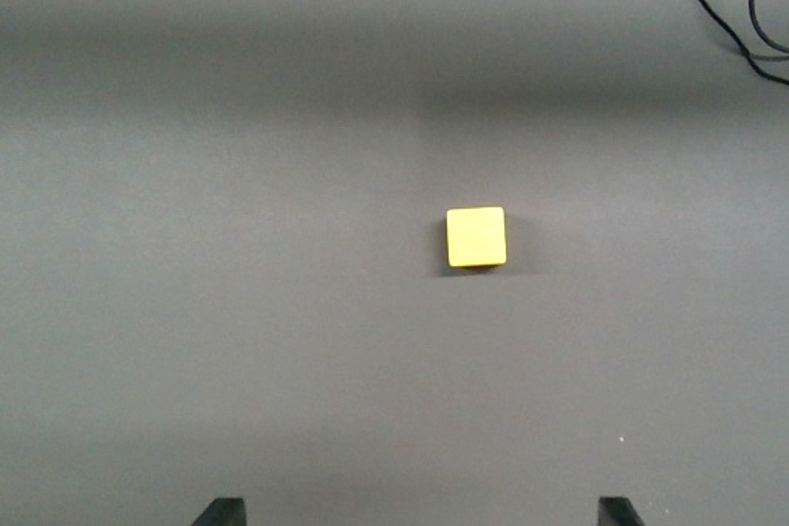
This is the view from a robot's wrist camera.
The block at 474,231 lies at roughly 531 mm from the camera.
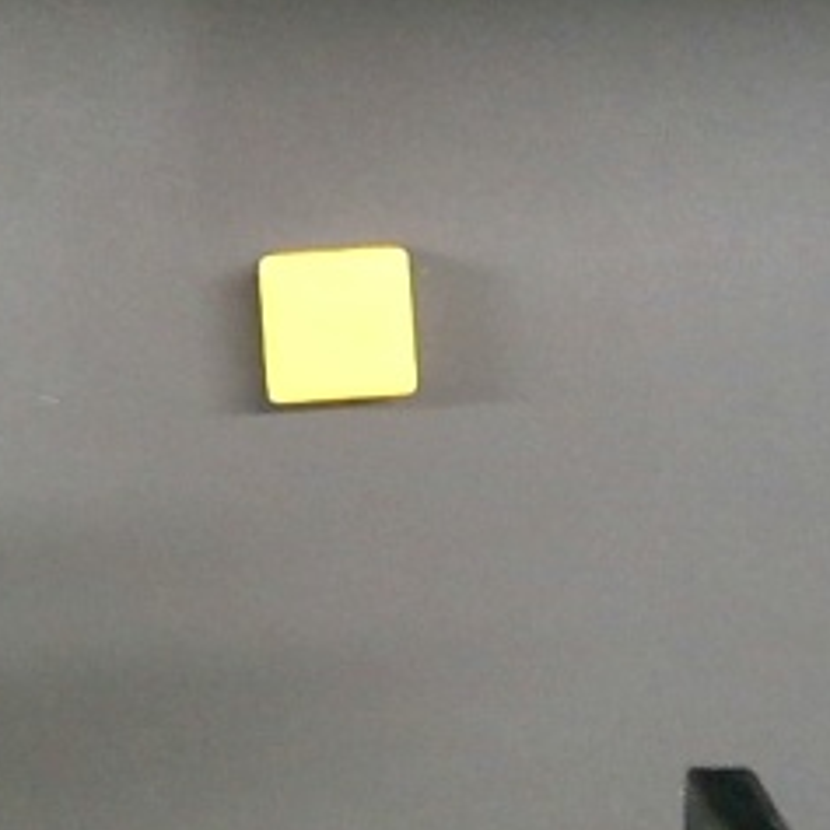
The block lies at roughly 457 mm from the camera.
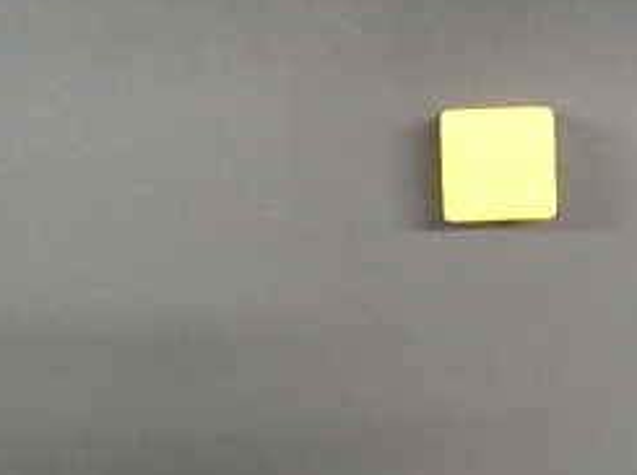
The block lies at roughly 449 mm from the camera.
